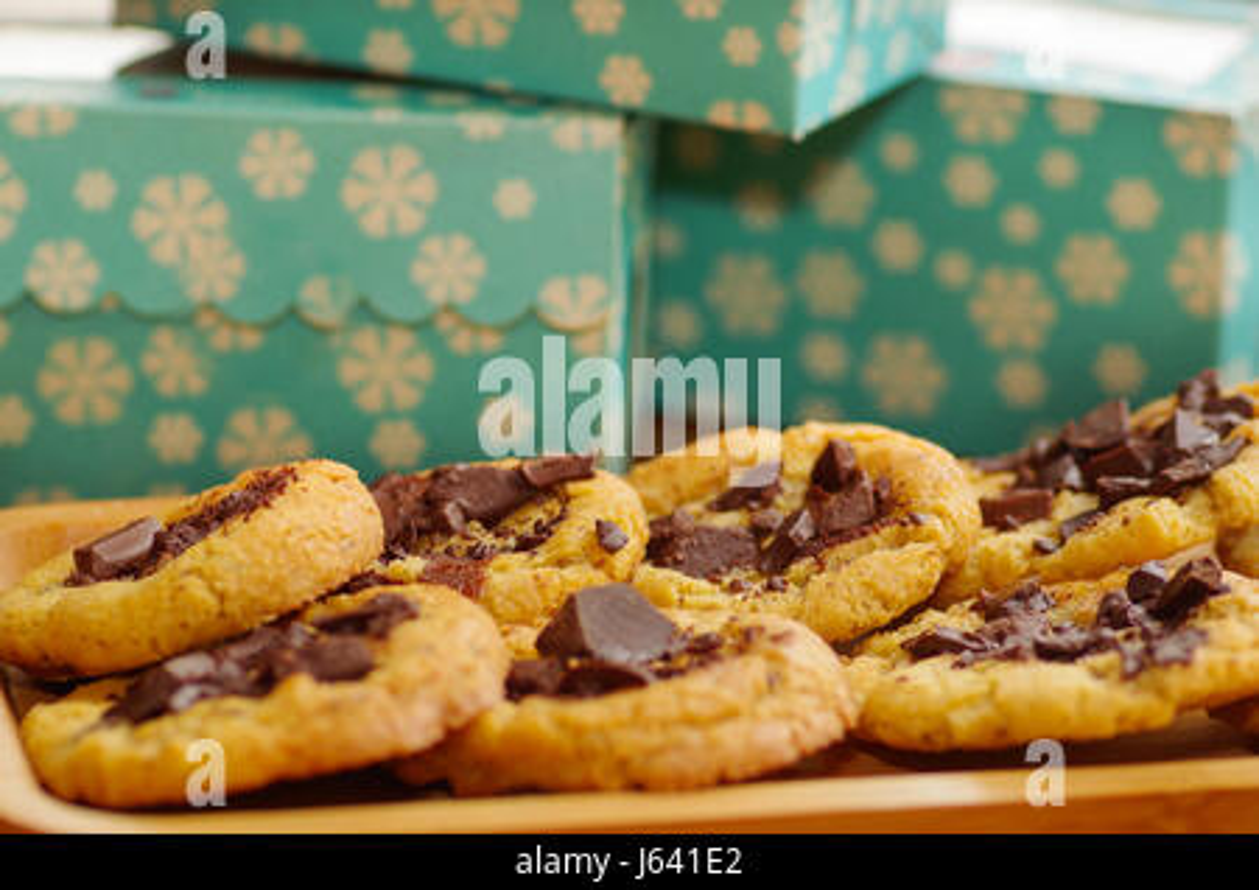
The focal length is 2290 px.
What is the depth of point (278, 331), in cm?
50.1
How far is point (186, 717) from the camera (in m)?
0.36
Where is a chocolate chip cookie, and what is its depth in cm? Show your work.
Location: (275, 698)
Endpoints: (34, 765), (504, 647)
Size in pixels = sqrt((504 - 34)^2 + (765 - 647)^2) = 485 px
Real size: about 7.7 cm
Depth = focal length * real size / size in pixels = 2290 * 7.7 / 485 = 36.4 cm
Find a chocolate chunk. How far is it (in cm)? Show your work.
Location: (608, 628)
Endpoints: (544, 628), (675, 628)
Size in pixels = 675 - 544 = 131 px
Real size: about 2.2 cm
Depth = focal length * real size / size in pixels = 2290 * 2.2 / 131 = 38.5 cm
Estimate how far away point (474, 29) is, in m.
0.54
